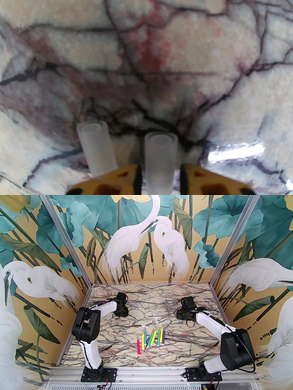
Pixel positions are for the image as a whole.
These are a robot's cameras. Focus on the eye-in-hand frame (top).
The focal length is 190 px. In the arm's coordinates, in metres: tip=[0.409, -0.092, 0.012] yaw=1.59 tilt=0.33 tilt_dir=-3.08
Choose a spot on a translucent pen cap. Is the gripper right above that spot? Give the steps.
Translucent pen cap: at (161, 153)
Spot straight below the gripper: (151, 165)
Error right in the picture ≈ 0.004 m
Error up in the picture ≈ 0.012 m
Picture right, in the arm's axes = (cos(yaw), sin(yaw)) = (cos(1.59), sin(1.59)) = (-0.019, 1.000)
Picture up, in the arm's axes = (-sin(yaw), cos(yaw)) = (-1.000, -0.019)
Move = error right × picture right + error up × picture up = 0.004 × (-0.019, 1.000) + 0.012 × (-1.000, -0.019) = (-0.012, 0.004) m
Target = tip + move = (0.409, -0.092) + (-0.012, 0.004) = (0.397, -0.088) m
Distance to move = √((-0.012)² + 0.004²) = 0.013 m
Lined up (within 0.02 m)? 0.013 < 0.02, so yes
